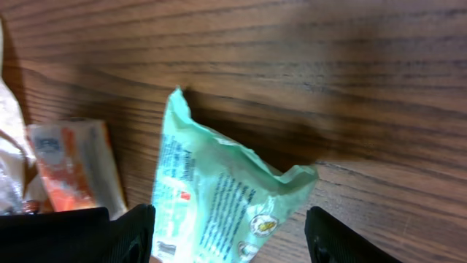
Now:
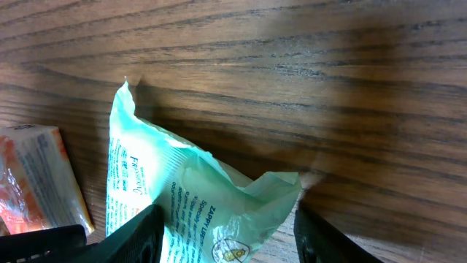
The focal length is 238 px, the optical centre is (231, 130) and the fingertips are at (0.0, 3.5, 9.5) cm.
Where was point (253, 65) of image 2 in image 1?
[284, 81]
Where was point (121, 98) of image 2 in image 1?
[174, 102]
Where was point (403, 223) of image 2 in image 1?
[392, 206]
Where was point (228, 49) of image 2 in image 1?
[265, 67]
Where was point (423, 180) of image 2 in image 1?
[408, 173]
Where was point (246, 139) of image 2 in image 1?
[274, 137]
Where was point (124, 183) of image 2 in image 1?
[173, 171]
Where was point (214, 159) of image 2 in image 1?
[255, 155]
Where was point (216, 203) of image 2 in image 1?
[256, 187]
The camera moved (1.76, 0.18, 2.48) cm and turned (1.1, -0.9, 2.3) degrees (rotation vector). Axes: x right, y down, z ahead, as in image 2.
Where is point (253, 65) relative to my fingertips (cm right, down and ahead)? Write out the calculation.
Same point in image 1: (284, 81)
Lens distortion: small
Without the rotation = (284, 81) rotated by (-1.1, 0.9, -2.3) degrees = (286, 83)
Shift in x = 286 - 253 = 33 px
Pixels from centre = 286 - 231 = 55 px
Depth = (focal length × move right - pixels from centre × move ahead) / shift = (238 × 1.76 - 55 × 2.48) / 33 = (418.88 - 136.4) / 33 = 282.48 / 33 = 8.6 cm
Right of the camera = (x - centre x) × depth / focal length = (253 - 231) × 8.6 / 238 = 0.8 cm
Down from the camera = (y - centre y) × depth / focal length = (65 - 130) × 8.6 / 238 = -2.3 cm
Offset = (right, down, depth) - fingertips = (0.8, -2.3, 8.6) - (0.0, 3.5, 9.5) = (0.8, -5.8, -0.9) cm
Is that point where the fingertips would close? no
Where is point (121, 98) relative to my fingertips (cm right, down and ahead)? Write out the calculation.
Same point in image 1: (174, 102)
Lens distortion: small
Without the rotation = (174, 102) rotated by (-1.1, 0.9, -2.3) degrees = (177, 109)
Shift in x = 177 - 121 = 56 px
Pixels from centre = 177 - 231 = -54 px
Depth = (focal length × move right - pixels from centre × move ahead) / shift = (238 × 1.76 - (-54) × 2.48) / 56 = (418.88 - (-133.92)) / 56 = 552.8 / 56 = 9.9 cm
Right of the camera = (x - centre x) × depth / focal length = (121 - 231) × 9.9 / 238 = -4.6 cm
Down from the camera = (y - centre y) × depth / focal length = (98 - 130) × 9.9 / 238 = -1.3 cm
Offset = (right, down, depth) - fingertips = (-4.6, -1.3, 9.9) - (0.0, 3.5, 9.5) = (-4.6, -4.8, 0.4) cm
Is that point where the fingertips would close? no
